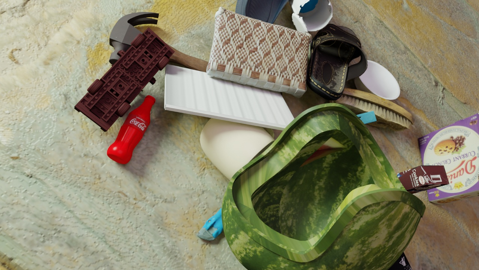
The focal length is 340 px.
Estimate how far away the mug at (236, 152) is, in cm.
56.4
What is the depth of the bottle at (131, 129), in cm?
54.3
